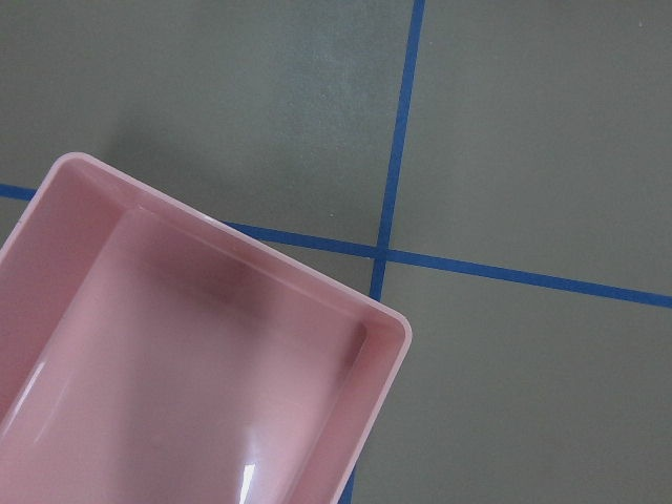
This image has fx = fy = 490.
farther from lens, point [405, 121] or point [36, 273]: Point [405, 121].
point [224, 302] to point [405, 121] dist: 22 centimetres.
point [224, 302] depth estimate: 39 centimetres.
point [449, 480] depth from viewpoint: 39 centimetres.
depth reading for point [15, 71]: 40 centimetres.
